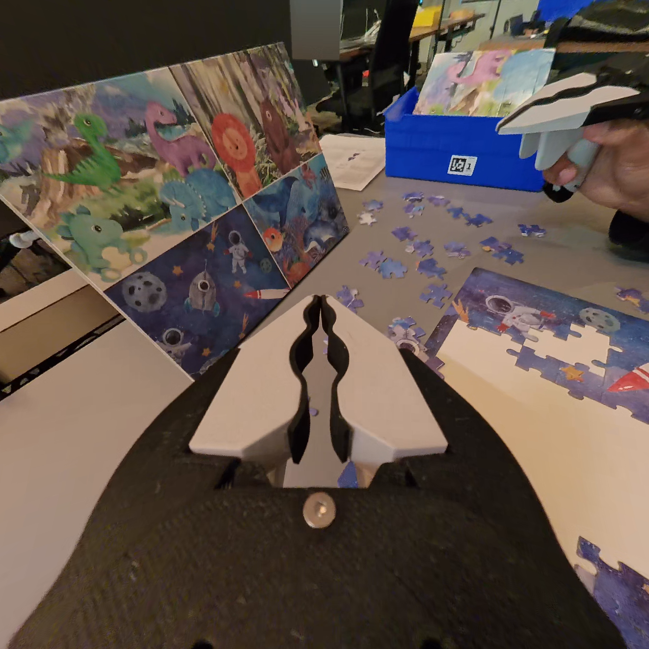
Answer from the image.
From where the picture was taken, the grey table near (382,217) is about 44 cm away.
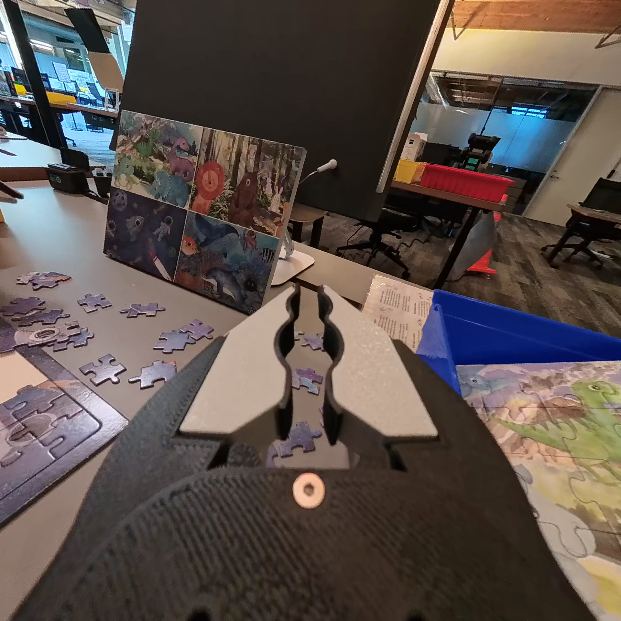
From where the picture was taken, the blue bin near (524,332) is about 28 cm away.
